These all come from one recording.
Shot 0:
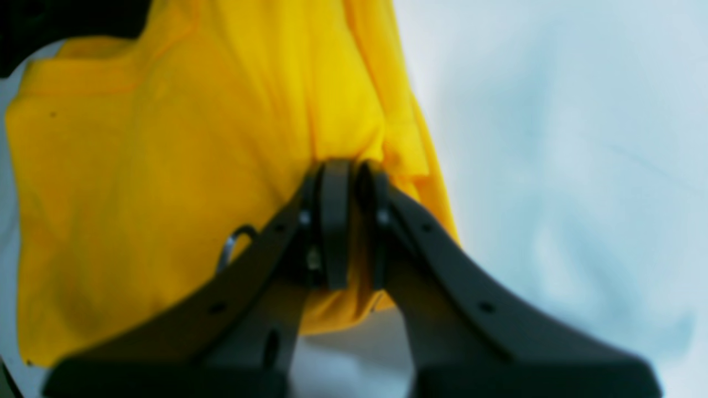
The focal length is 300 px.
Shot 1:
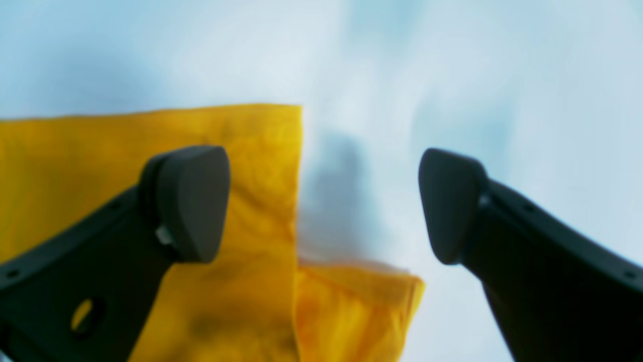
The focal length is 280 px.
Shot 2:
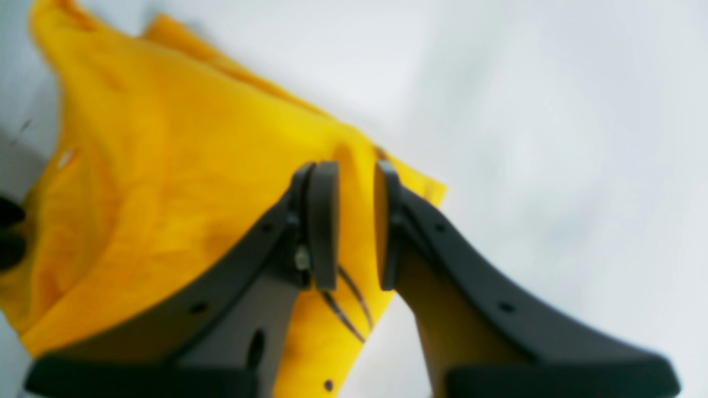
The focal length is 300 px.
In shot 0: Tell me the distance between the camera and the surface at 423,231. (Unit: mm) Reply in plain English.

80 mm from the camera.

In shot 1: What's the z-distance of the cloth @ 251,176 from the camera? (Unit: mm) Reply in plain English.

158 mm or so.

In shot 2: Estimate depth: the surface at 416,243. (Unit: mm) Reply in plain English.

78 mm from the camera.

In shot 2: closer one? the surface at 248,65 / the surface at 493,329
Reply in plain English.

The surface at 493,329 sits closer.

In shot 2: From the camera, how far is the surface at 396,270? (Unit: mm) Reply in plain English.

About 93 mm from the camera.

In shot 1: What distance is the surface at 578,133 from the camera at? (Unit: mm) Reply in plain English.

Its depth is about 170 mm.

